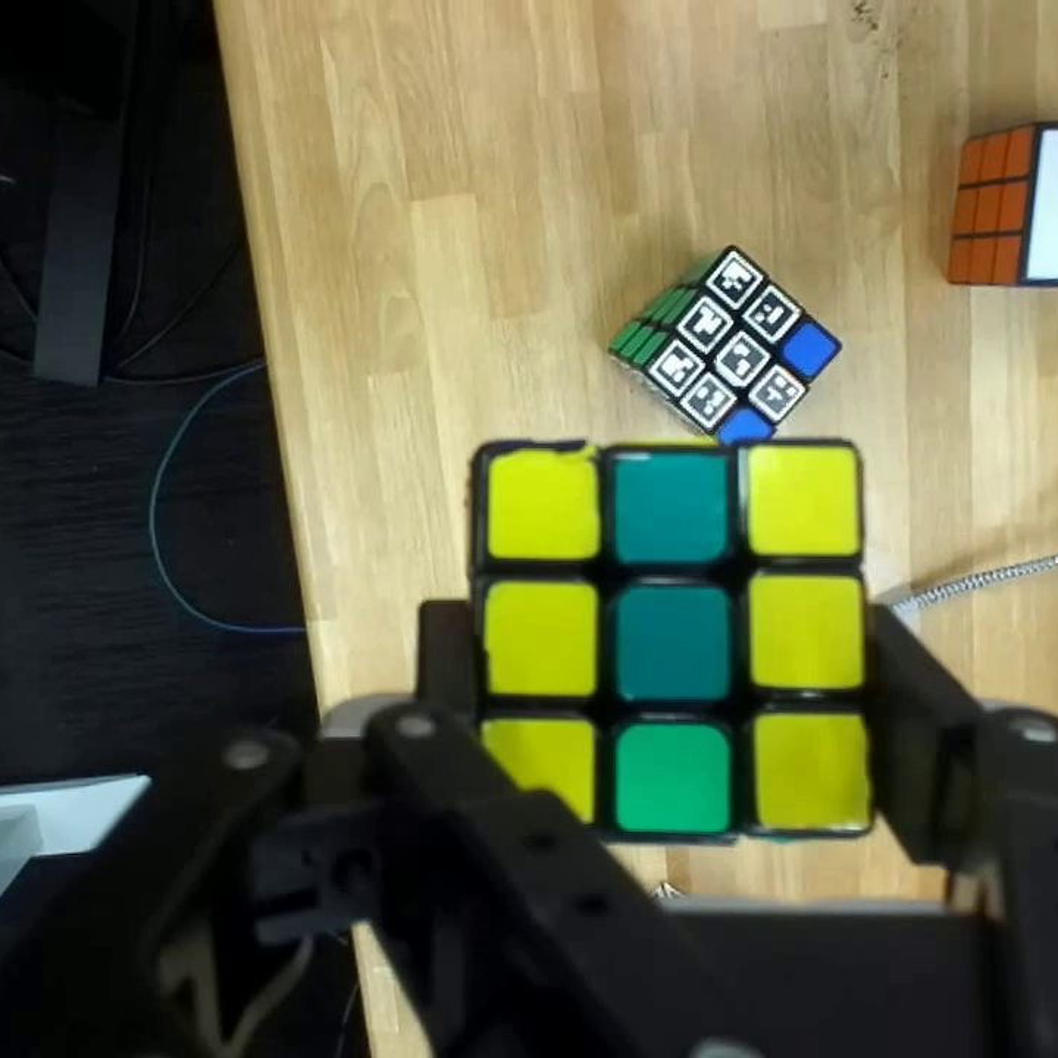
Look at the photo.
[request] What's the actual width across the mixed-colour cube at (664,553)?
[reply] roughly 54 millimeters
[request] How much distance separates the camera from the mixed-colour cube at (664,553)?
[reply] The camera is 152 millimeters from the mixed-colour cube at (664,553).
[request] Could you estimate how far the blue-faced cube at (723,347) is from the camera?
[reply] The blue-faced cube at (723,347) sits about 388 millimeters away.
